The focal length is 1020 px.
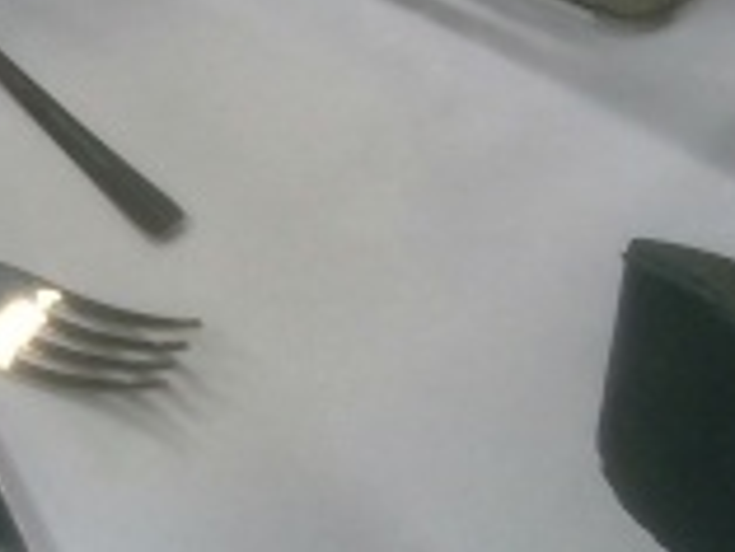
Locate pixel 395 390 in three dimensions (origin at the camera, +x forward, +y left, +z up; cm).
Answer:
(20.1, -0.4, -2.2)

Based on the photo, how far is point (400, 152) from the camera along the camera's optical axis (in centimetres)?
24.3

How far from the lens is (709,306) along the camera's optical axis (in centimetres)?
9.1

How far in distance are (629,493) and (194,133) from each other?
0.172 m

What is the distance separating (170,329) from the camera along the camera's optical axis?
0.210 meters

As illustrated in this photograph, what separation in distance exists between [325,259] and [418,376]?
0.036 metres

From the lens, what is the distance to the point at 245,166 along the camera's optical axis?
0.795 feet

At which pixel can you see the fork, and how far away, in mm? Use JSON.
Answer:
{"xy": [25, 315], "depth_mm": 214}

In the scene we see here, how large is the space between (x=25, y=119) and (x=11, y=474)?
10.8 cm

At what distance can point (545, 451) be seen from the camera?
7.56 inches

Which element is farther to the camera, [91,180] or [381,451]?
[91,180]

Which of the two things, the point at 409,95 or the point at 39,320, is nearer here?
the point at 39,320

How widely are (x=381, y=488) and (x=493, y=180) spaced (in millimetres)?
80

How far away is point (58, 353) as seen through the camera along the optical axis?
0.208m

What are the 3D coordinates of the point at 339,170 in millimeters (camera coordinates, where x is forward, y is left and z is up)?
(240, 7, 25)

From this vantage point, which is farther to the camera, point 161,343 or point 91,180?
point 91,180

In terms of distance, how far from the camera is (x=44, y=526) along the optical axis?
0.183m

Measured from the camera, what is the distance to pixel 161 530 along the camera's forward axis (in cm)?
18.2
